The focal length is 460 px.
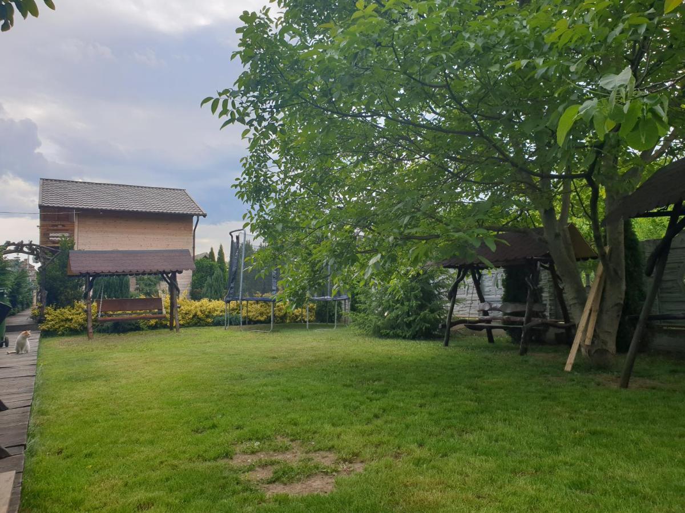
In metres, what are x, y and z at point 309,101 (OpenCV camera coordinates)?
(-0.32, -1.50, 4.40)

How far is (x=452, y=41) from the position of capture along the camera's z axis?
3.79 meters

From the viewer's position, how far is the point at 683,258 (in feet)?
24.5

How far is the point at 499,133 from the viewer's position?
502 centimetres

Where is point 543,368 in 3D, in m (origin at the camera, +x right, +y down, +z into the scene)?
(2.77, 1.55, 6.28)

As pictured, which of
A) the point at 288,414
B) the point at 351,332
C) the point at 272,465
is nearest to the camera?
the point at 272,465

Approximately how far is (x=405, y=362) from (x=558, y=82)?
4423 mm

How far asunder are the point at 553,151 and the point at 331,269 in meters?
2.66

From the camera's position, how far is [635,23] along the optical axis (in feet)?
9.55

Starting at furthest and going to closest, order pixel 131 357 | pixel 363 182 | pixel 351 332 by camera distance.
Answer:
1. pixel 351 332
2. pixel 131 357
3. pixel 363 182

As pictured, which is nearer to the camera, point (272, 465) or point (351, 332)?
point (272, 465)

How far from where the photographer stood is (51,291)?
13.5 metres

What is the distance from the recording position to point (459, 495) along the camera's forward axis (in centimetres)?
237

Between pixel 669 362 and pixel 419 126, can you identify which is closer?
pixel 419 126

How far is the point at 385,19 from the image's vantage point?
3.90 metres

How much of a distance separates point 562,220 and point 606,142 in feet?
9.11

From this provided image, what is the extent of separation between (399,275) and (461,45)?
463 cm

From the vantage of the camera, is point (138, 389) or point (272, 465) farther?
point (138, 389)

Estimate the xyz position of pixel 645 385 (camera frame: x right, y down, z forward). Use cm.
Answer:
(340, 145, 511)

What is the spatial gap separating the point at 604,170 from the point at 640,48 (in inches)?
65.1

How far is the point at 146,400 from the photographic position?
4.56m

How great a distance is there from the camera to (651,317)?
5223 mm

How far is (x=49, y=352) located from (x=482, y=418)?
812 cm
